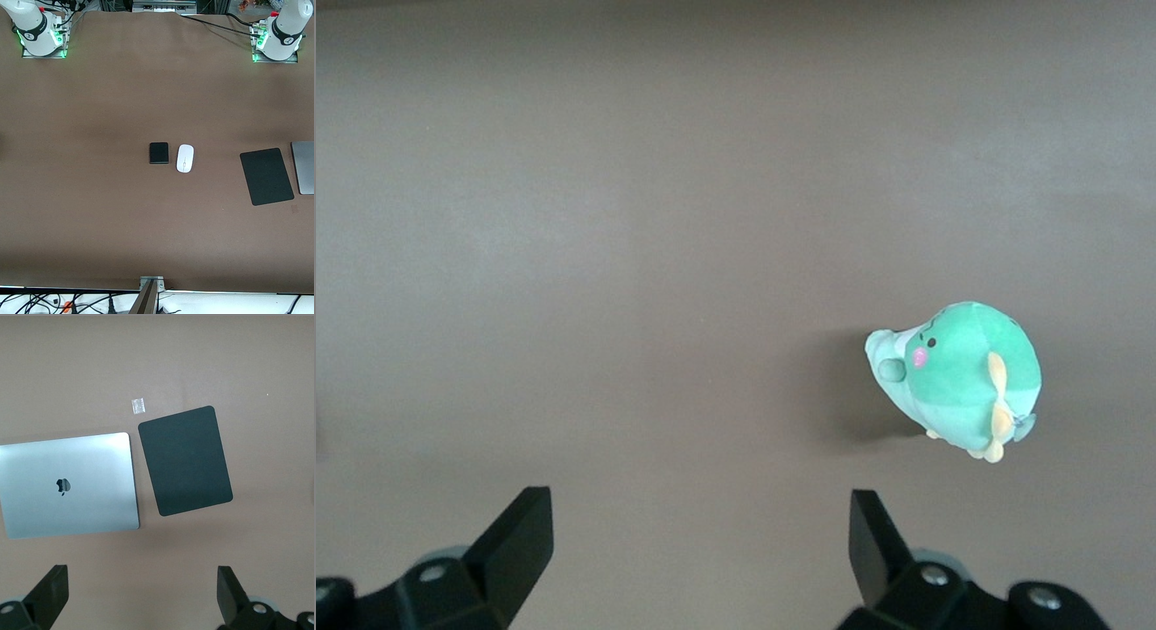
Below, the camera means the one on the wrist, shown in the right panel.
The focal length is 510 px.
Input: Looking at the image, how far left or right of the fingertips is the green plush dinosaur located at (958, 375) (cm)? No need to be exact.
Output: My estimate is 19 centimetres to the right.
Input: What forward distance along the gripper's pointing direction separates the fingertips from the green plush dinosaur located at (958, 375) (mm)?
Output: 235 millimetres more.
